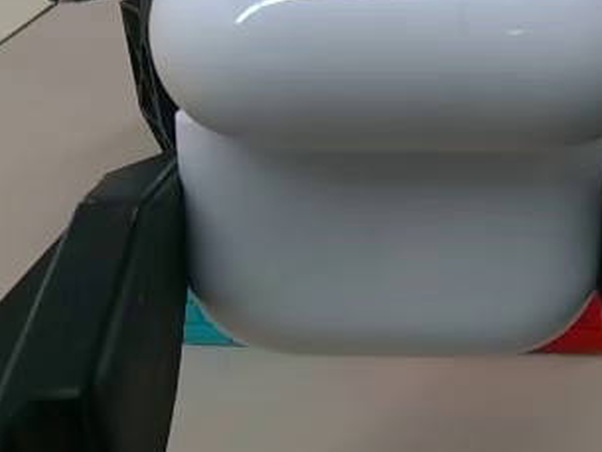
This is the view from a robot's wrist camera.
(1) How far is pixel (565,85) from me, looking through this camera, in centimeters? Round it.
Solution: Around 7cm
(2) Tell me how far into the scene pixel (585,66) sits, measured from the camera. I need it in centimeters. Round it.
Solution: Around 7cm
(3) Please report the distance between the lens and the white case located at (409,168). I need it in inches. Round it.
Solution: Around 3in
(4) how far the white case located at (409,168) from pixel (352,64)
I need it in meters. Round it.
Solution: Around 0.02m
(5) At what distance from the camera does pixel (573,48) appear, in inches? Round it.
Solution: Around 3in
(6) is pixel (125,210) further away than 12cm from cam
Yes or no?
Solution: No
